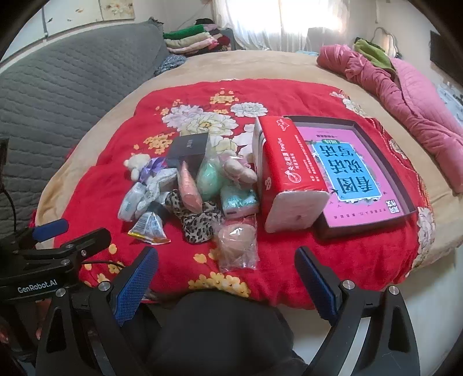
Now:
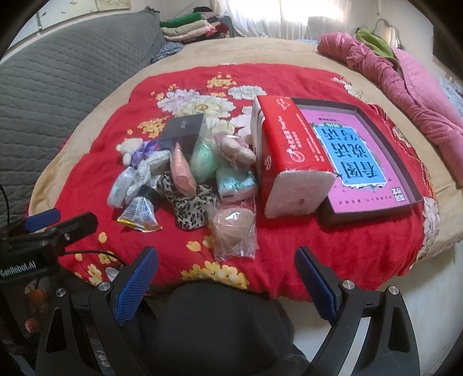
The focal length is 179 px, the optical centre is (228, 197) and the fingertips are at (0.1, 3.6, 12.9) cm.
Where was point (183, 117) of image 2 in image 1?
[189, 136]
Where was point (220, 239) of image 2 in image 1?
[224, 252]
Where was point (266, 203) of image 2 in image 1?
[266, 220]
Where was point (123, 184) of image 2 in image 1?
[133, 200]
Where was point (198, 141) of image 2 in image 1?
[203, 161]
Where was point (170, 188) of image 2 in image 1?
[178, 204]
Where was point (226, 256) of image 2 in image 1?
[230, 267]
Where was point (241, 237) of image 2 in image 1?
[244, 250]
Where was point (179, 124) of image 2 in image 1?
[185, 143]
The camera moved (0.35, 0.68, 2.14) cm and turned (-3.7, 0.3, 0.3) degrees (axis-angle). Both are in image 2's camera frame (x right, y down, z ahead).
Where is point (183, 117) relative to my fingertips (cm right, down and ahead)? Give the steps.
Same point in image 1: (189, 136)
Lens distortion: small
Corrected for the turn = (189, 136) rotated by (3.7, -0.3, -0.3) degrees = (187, 123)
Disparity in y = 123 − 117 = 6 px, too small to triangulate
Depth ≈ 29.4 cm
Right of the camera ≈ -8.1 cm
Down from the camera ≈ -14.5 cm
From the fingertips = (right, down, depth) − fingertips = (-8.1, -14.5, 29.4) − (0.1, 3.6, 12.9) = (-8.2, -18.1, 16.5) cm
Between the fingers? no
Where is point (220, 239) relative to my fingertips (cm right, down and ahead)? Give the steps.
Same point in image 1: (224, 252)
Lens distortion: small
Corrected for the turn = (224, 252) rotated by (3.7, -0.3, -0.3) degrees = (223, 240)
Disparity in x = 223 − 220 = 3 px, too small to triangulate
Depth ≈ 18.3 cm
Right of the camera = (x − centre x) × depth / focal length = (220 − 228) × 18.3 / 179 = -0.8 cm
Down from the camera = (y − centre y) × depth / focal length = (239 − 197) × 18.3 / 179 = 4.3 cm
From the fingertips = (right, down, depth) − fingertips = (-0.8, 4.3, 18.3) − (0.1, 3.6, 12.9) = (-0.9, 0.7, 5.4) cm
Between the fingers? no
